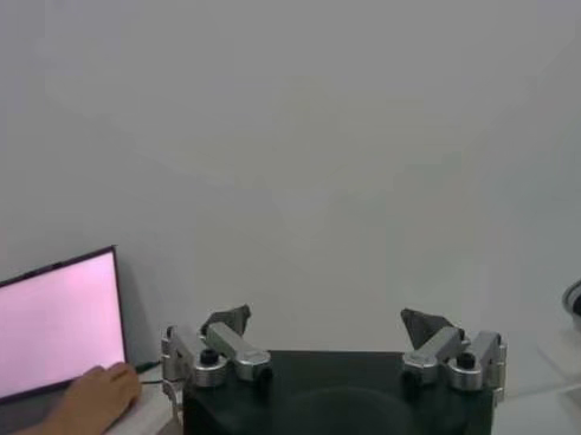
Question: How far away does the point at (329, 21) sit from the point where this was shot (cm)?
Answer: 67.9 cm

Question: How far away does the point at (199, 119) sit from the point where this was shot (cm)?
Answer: 74.7 cm

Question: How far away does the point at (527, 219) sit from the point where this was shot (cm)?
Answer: 61.5 cm

